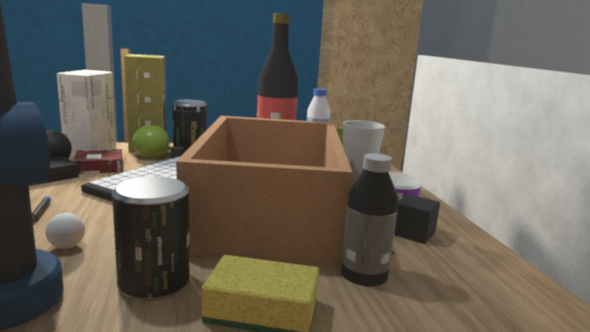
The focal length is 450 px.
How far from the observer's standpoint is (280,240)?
21.19 inches

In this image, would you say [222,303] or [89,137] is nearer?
[222,303]

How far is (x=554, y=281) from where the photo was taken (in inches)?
21.40

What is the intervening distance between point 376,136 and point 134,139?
0.487 m

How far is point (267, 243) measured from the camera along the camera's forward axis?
1.770ft

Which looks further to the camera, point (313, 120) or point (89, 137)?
point (313, 120)

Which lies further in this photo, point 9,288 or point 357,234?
point 357,234

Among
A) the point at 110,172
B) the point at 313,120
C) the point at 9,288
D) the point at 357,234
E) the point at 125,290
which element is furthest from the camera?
the point at 313,120

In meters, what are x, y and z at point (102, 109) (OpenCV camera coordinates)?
(-0.398, -0.118, 0.933)

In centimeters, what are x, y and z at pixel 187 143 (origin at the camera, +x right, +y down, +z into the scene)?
(-23.4, -4.8, 98.4)

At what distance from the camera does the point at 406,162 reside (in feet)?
3.971

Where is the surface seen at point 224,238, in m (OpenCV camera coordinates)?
(-0.083, 0.087, 0.538)

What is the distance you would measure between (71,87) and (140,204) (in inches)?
22.56

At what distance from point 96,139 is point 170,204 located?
1.882 ft

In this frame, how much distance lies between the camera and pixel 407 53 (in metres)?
2.599

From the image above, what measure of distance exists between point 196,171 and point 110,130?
544 millimetres

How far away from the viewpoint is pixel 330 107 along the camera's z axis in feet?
8.534

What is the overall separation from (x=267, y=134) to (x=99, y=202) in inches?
11.55

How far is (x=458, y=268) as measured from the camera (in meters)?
0.561

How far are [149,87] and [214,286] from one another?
2.114 ft

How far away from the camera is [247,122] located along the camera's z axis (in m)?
0.790

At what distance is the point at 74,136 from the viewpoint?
0.906 metres

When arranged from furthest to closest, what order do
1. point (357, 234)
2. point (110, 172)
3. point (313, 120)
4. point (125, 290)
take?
point (313, 120)
point (110, 172)
point (357, 234)
point (125, 290)
